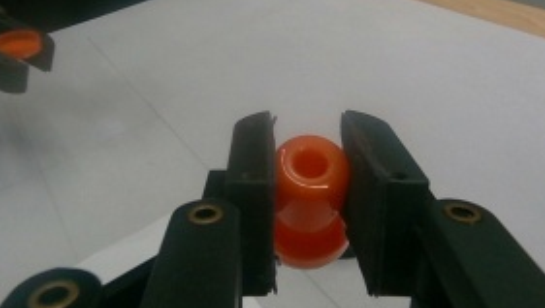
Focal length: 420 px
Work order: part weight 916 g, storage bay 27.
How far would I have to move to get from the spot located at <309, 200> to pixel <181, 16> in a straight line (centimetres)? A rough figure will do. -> About 43cm
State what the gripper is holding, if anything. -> A shiny orange rounded object
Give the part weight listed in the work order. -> 916 g
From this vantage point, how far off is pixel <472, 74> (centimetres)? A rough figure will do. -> About 33cm
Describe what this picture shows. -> A black two-jawed gripper holds a glossy orange object with a round opening above a white surface, with another dark gripper-like part and a bit of orange at the upper left.
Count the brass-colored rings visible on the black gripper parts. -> There are three brass-colored rings.
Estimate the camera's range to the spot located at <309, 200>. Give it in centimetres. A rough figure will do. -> About 9cm
